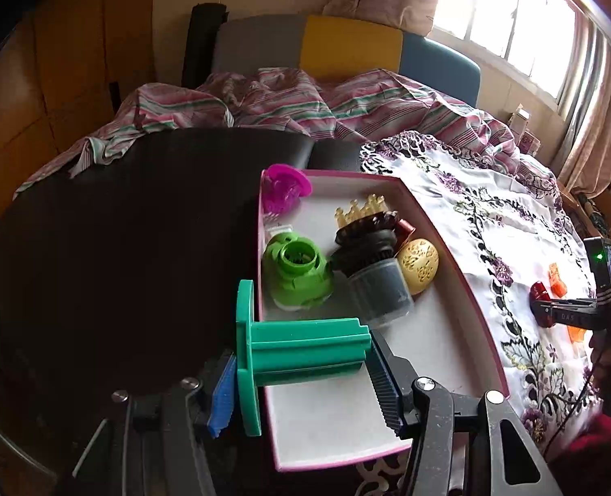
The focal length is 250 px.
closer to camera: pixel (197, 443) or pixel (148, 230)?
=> Pixel (197, 443).
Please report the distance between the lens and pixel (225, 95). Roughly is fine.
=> 66cm.
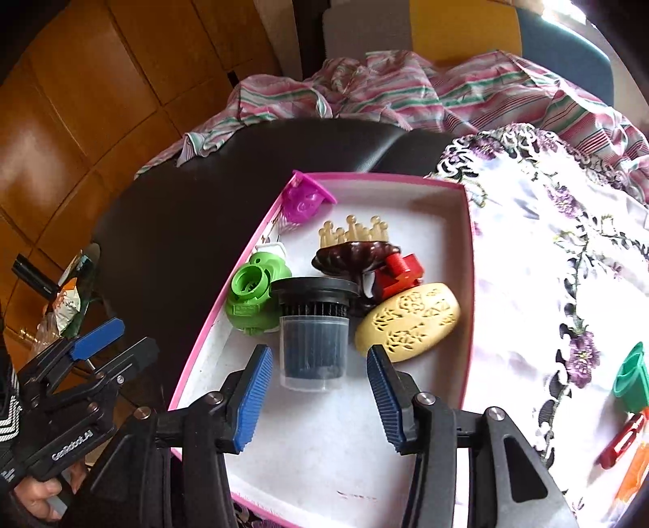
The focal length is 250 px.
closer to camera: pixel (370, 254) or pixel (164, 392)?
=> Pixel (370, 254).
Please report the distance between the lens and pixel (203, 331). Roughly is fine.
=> 18cm.
